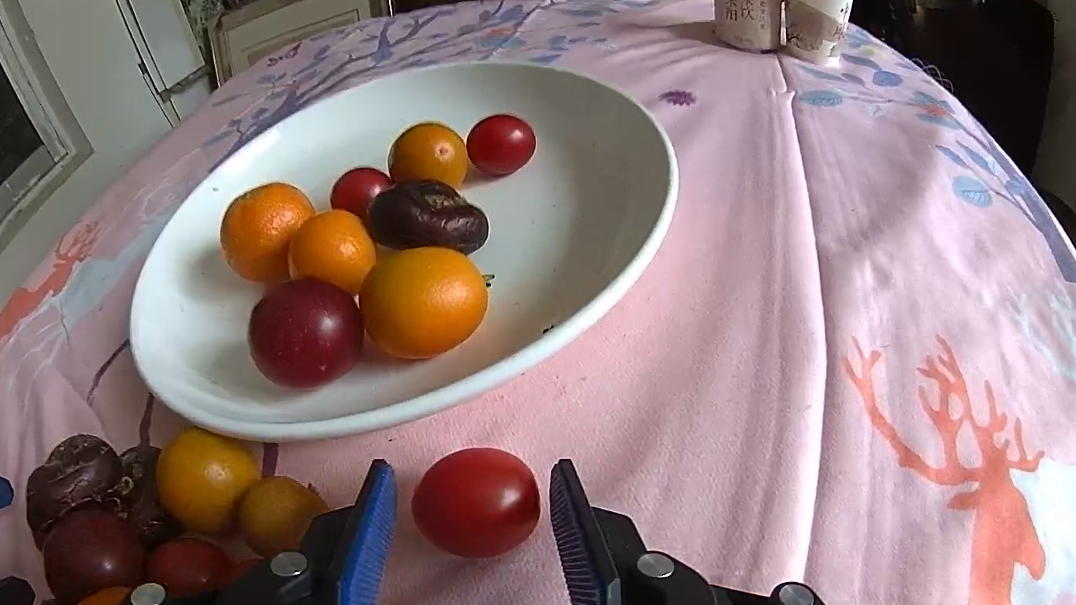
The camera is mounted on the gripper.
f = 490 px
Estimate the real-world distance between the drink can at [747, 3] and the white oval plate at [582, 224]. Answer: Approximately 0.326 metres
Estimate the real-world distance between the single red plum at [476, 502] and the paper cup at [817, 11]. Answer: Approximately 0.450 metres
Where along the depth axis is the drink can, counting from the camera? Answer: Approximately 0.287 metres
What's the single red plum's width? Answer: Approximately 0.034 metres
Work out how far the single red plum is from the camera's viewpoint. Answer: Approximately 0.115 metres
